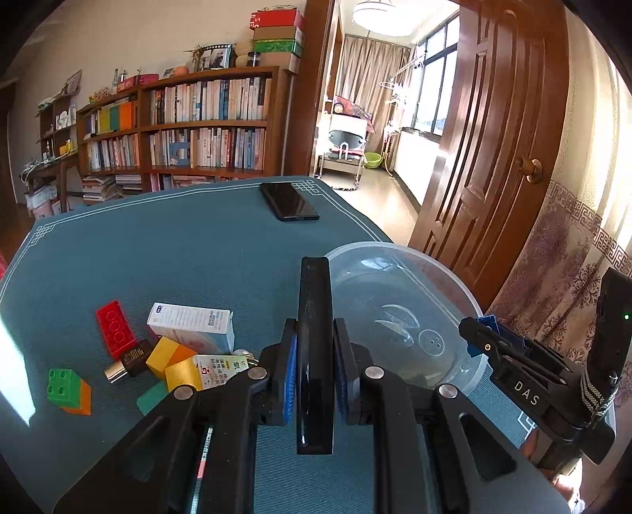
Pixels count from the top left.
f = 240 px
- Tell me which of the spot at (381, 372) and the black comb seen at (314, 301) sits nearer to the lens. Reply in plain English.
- The spot at (381, 372), by the look of it.
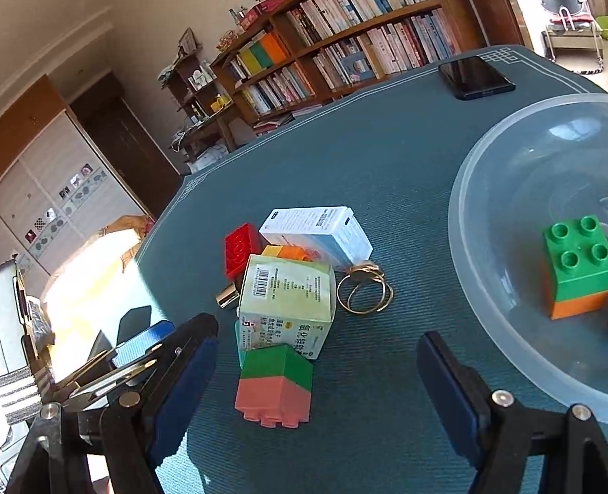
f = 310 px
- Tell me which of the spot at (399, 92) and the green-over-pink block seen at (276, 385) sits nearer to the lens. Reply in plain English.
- The green-over-pink block seen at (276, 385), by the look of it.
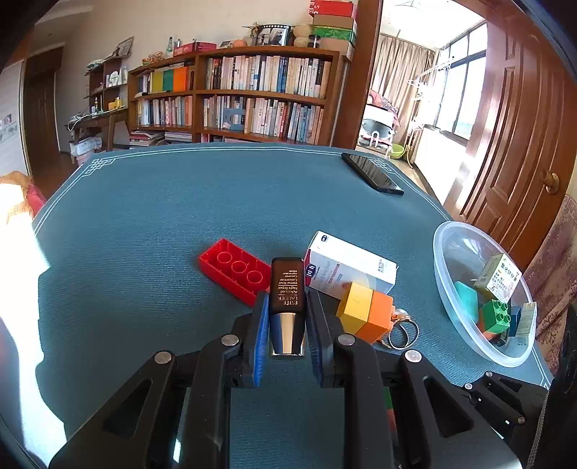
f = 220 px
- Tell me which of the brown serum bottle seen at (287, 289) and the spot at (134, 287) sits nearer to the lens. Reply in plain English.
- The brown serum bottle seen at (287, 289), by the look of it.
